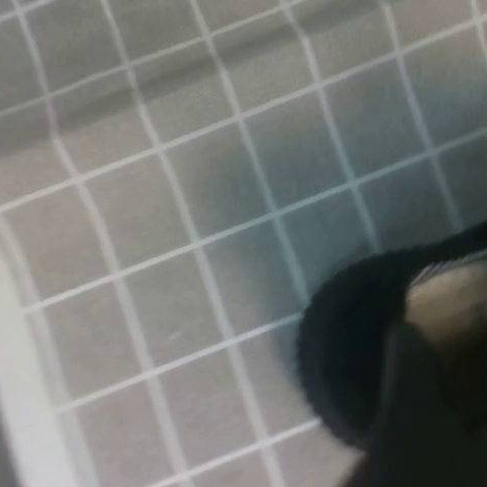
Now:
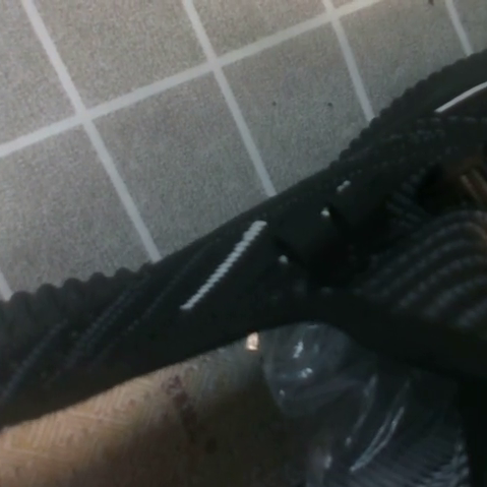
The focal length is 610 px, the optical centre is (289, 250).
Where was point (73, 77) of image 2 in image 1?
[427, 133]
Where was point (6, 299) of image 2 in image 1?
[381, 254]
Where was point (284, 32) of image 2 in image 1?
out of view
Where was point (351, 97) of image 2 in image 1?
out of view
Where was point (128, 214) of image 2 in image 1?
[451, 211]
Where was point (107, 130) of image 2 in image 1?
[443, 162]
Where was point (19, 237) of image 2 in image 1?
[391, 220]
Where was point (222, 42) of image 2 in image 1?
out of view
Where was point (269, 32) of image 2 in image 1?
out of view
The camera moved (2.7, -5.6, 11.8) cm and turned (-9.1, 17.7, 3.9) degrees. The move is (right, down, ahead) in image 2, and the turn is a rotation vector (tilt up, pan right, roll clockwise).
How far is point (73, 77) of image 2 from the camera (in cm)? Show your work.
Match in image 1: (427, 133)
Lens distortion: small
Without the rotation = (427, 133) rotated by (9.1, -17.7, -3.9) degrees = (226, 28)
Shift in x = 226 - 73 = 153 px
Pixels from centre = 226 - 289 = -63 px
Depth = (focal length * move right - pixels from centre * move ahead) / shift = (610 * 2.7 - (-63) * 11.8) / 153 = (1647 - (-743.4)) / 153 = 2390.4 / 153 = 15.6 cm
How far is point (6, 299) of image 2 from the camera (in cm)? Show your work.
Match in image 1: (381, 254)
Lens distortion: small
Without the rotation = (381, 254) rotated by (9.1, -17.7, -3.9) degrees = (187, 156)
Shift in x = 187 - 6 = 181 px
Pixels from centre = 187 - 289 = -102 px
Depth = (focal length * move right - pixels from centre * move ahead) / shift = (610 * 2.7 - (-102) * 11.8) / 181 = (1647 - (-1203.6)) / 181 = 2850.6 / 181 = 15.7 cm
